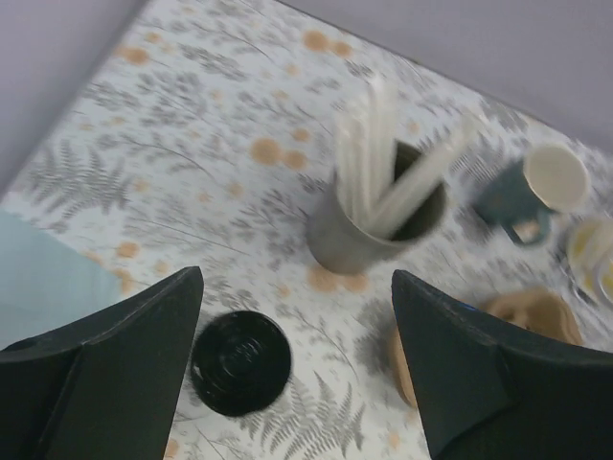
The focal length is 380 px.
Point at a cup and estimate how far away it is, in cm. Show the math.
Position in the image: (546, 184)
Edges: (509, 166), (555, 213)
Size in pixels = sqrt((555 - 509)^2 + (213 - 166)^2) = 66 px
True size ≈ 7.4 cm
Distance from the camera = focal length * true size / size in pixels = 380 * 7.4 / 66 = 42.6 cm
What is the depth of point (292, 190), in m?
0.491
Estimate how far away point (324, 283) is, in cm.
46.3
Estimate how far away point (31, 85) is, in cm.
45.1
